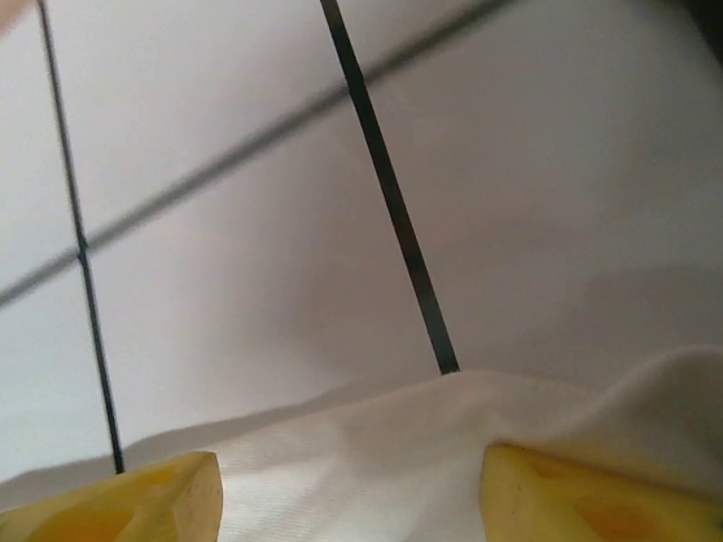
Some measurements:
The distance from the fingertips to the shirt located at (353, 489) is 1.7 centimeters.
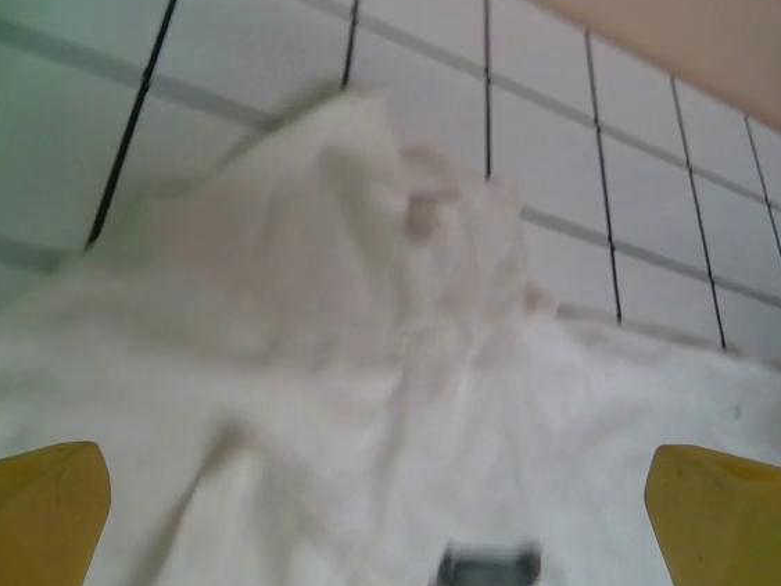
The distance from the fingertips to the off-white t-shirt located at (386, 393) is 16.6 centimeters.
